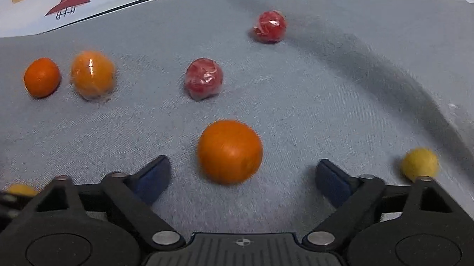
(1) How far away does the orange sit from the point where this was shot?
(a) 4 cm
(b) 13 cm
(c) 7 cm
Solution: (b) 13 cm
(2) narrower than 7 cm, the orange?
(a) No
(b) Yes
Solution: (b) Yes
